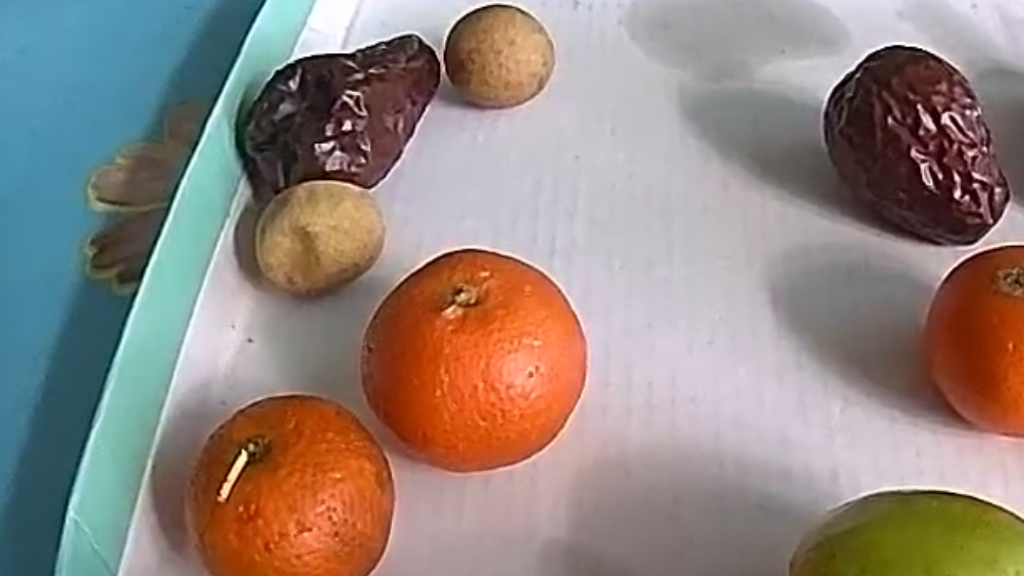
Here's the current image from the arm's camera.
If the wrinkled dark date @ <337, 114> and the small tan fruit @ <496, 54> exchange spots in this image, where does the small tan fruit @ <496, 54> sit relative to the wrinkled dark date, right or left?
Left.
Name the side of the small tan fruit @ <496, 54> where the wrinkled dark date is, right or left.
Left.
